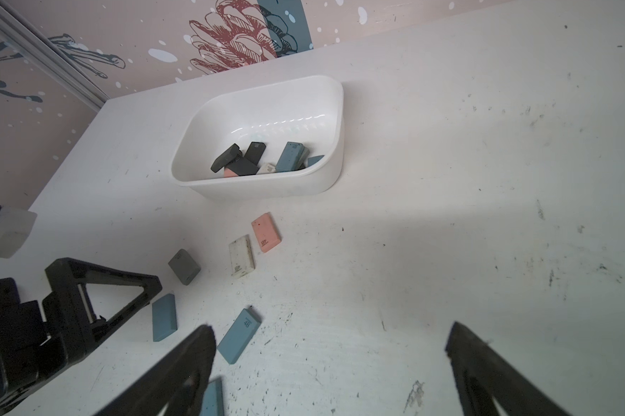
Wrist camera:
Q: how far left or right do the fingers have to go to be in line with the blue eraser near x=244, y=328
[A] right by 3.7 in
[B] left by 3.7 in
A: B
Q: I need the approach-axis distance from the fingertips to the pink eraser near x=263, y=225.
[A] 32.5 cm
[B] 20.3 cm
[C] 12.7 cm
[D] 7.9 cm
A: B
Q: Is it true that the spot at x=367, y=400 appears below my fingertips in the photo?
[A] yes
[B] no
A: A
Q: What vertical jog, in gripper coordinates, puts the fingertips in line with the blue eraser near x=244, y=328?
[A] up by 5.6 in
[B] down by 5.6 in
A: B
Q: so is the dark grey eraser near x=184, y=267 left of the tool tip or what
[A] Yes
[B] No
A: A
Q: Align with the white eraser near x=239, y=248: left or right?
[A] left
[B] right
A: A
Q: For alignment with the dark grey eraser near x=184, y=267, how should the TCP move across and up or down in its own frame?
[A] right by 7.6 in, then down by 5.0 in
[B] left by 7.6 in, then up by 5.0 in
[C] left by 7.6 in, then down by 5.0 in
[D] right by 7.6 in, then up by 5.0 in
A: C
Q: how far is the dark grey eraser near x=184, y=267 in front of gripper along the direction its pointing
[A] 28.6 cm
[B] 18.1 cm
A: B
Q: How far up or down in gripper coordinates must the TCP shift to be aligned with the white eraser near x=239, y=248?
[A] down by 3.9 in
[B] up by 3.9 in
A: A
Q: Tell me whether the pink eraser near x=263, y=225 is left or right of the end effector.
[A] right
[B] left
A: B
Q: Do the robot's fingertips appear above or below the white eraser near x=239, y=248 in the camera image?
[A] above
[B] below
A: B
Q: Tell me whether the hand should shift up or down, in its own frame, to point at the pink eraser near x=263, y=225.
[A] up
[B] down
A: B
